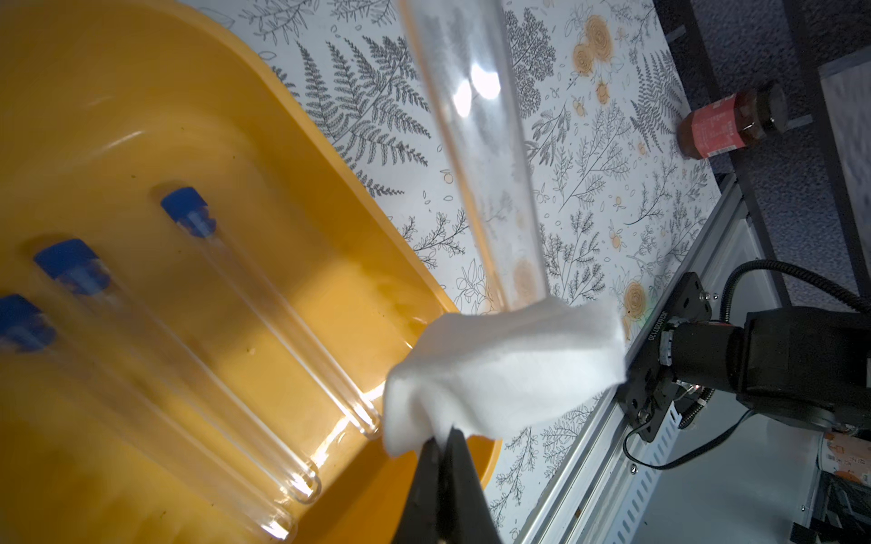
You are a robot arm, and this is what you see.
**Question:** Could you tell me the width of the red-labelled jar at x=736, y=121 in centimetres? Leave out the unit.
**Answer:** 5.6

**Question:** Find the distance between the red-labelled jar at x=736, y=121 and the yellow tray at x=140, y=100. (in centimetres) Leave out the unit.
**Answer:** 51.0

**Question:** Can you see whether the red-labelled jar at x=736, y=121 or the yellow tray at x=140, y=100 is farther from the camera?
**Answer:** red-labelled jar

